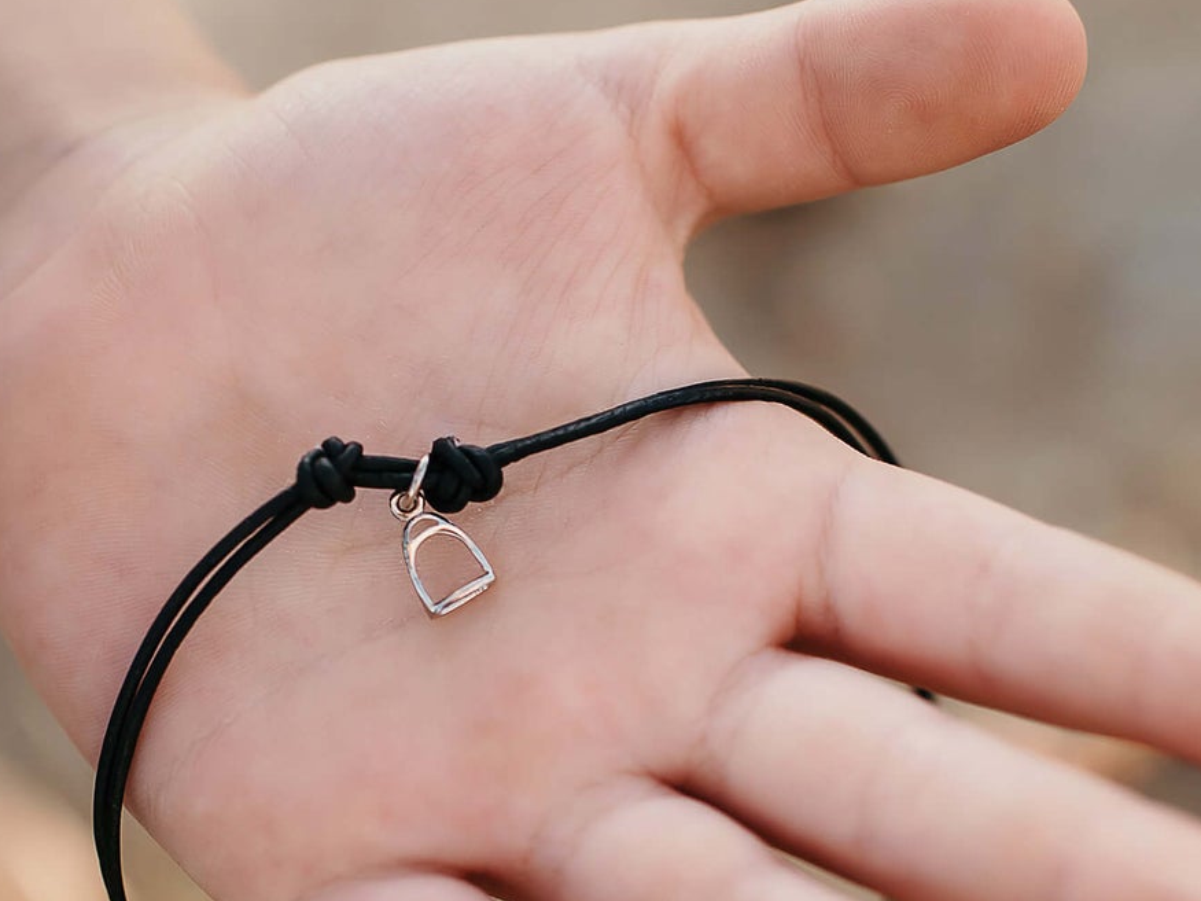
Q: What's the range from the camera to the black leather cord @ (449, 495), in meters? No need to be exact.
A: Around 0.19 m.
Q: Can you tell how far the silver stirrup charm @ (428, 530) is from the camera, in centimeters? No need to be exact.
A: I'd say 20 cm.
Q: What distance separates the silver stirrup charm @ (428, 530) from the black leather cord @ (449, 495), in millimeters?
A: Looks like 13 mm.
